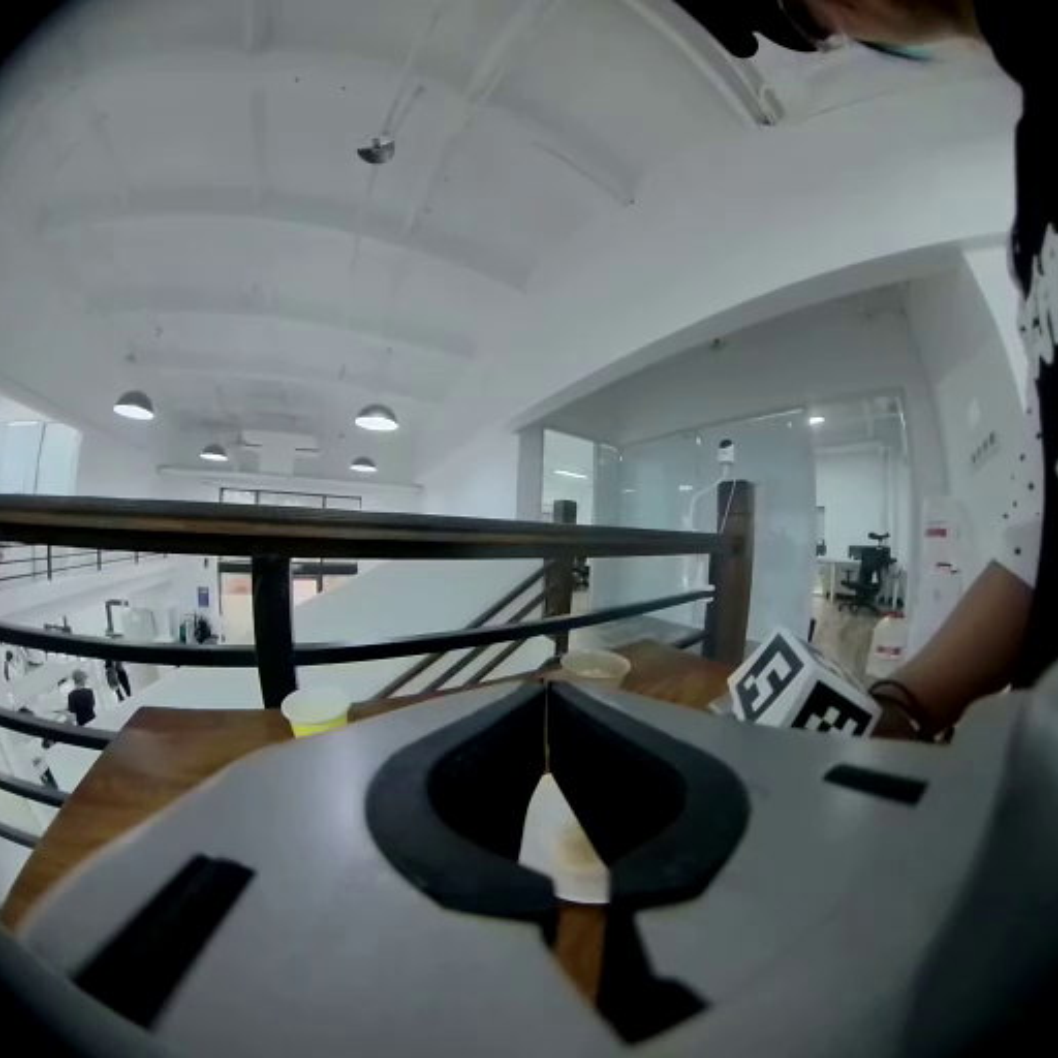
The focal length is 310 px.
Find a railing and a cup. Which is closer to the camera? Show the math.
Railing: pixel (269, 534), depth ≈ 38.5 cm
Cup: pixel (587, 666), depth ≈ 53.0 cm
Depths: 38.5 < 53.0
Closer: railing
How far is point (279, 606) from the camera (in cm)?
40.0
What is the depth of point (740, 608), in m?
1.33
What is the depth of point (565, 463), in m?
4.39
